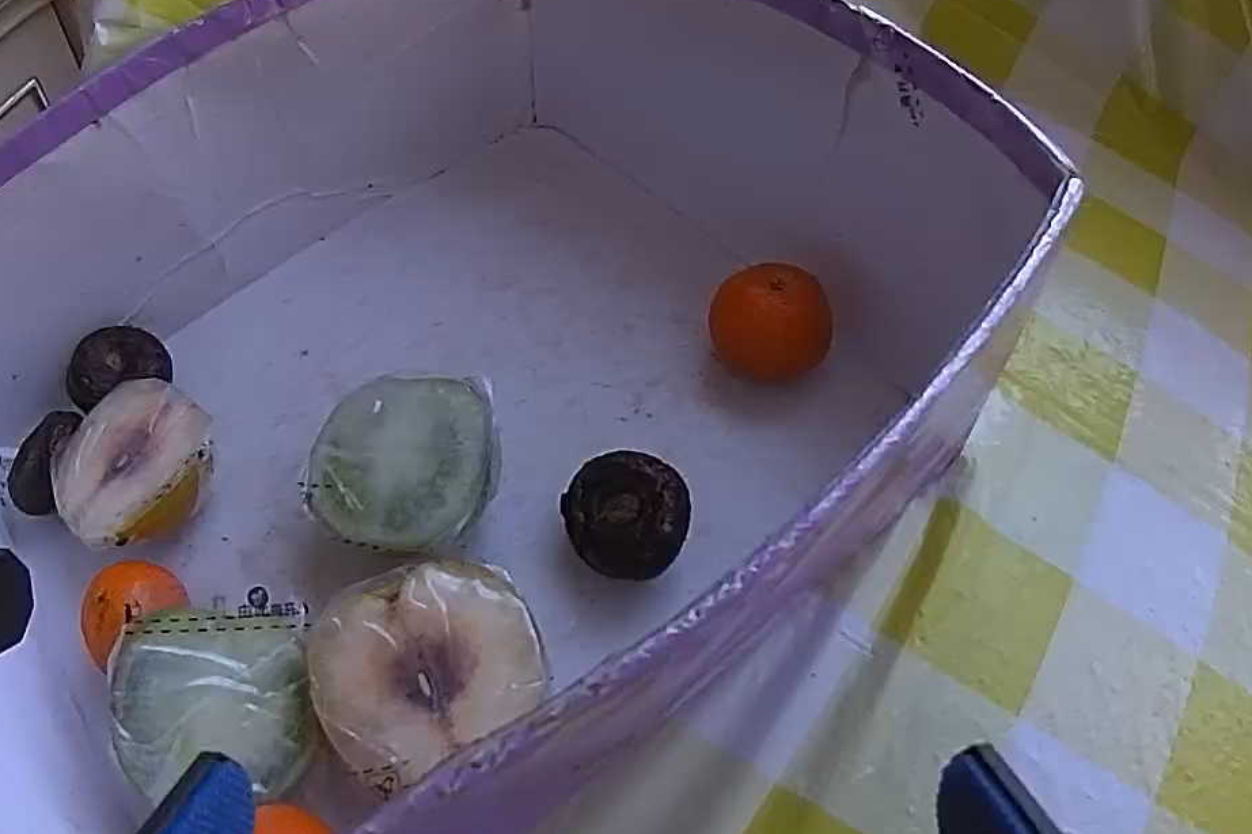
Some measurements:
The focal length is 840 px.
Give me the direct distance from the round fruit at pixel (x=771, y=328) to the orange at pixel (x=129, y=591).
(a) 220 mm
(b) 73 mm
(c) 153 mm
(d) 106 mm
(a)

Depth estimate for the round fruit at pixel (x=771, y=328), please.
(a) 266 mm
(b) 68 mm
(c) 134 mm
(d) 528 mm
(a)

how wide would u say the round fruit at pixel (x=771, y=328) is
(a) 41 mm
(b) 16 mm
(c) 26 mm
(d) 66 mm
(a)

